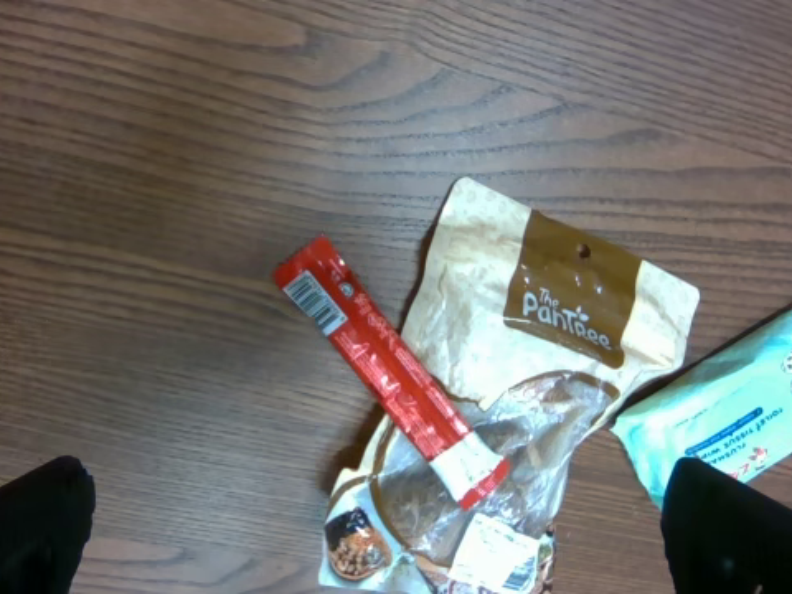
<question>How far laterally do the gripper fingers have to travel to be aligned with the wipes pack at (761, 396)? Give it in centimetres. Round it.</question>
<answer>right: 22 centimetres</answer>
<question>How far laterally do the gripper fingers have to travel to be aligned with the red stick packet at (314, 278)? Give it in centimetres. Round it.</question>
<answer>left: 3 centimetres</answer>
<question>How far must the end effector move forward until its tips are level with the red stick packet at (314, 278)? Give it in centimetres. Round it.</question>
<answer>17 centimetres</answer>
<question>find the forward offset of the wipes pack at (761, 396) from the fingertips along the gripper's axis
Give it in centimetres. Round it.</question>
<answer>17 centimetres</answer>
